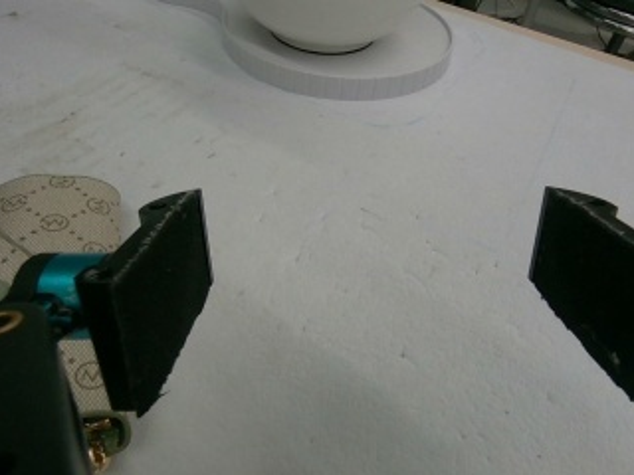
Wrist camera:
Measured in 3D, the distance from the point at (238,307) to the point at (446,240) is 10 cm.
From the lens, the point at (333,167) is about 22 cm away.
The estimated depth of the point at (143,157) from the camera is 22 cm.
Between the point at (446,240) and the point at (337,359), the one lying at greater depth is the point at (446,240).
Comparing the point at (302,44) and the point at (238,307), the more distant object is the point at (302,44).
